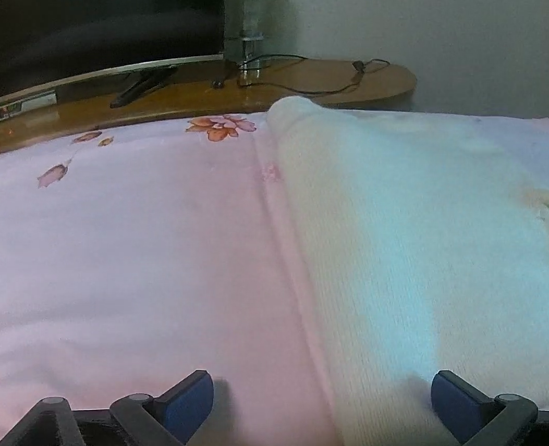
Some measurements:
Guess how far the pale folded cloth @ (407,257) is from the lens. The camera is 17.7 cm from the pale folded cloth @ (407,257).
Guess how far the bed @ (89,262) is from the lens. The camera is 20.9 cm from the bed @ (89,262).
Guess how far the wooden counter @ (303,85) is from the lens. The camera is 79.2 cm from the wooden counter @ (303,85).
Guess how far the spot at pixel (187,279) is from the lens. The camera is 19.8 cm from the spot at pixel (187,279).
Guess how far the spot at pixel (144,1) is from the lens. The camera is 67.5 cm from the spot at pixel (144,1).
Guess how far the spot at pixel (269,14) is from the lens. The camera is 86.4 cm from the spot at pixel (269,14).
